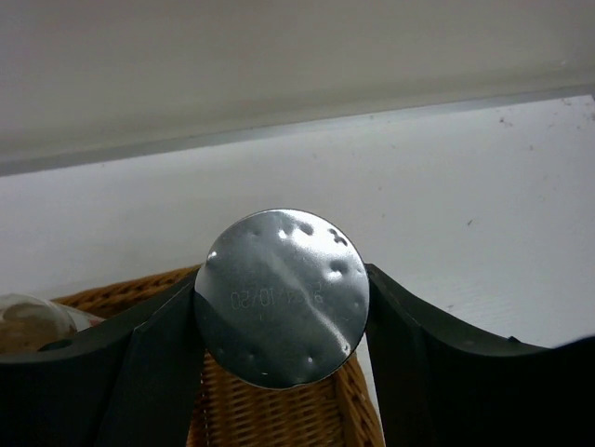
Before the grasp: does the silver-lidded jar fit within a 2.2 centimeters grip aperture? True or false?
false
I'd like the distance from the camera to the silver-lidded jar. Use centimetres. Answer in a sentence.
The camera is 12 centimeters from the silver-lidded jar.
